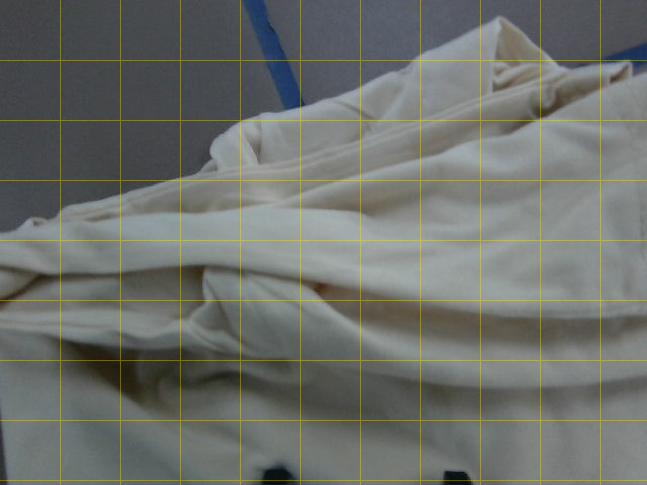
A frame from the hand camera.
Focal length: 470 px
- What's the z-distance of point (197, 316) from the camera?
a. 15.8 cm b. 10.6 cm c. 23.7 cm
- a
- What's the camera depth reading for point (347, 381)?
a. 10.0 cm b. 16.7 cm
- b
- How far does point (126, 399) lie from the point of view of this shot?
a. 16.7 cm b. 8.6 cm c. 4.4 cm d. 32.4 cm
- a
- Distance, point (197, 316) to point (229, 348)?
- 1.5 cm
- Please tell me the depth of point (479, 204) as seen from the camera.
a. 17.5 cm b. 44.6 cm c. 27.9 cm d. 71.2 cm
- a
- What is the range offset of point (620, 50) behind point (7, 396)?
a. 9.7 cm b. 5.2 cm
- b
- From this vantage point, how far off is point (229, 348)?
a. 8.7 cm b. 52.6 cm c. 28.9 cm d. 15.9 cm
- d
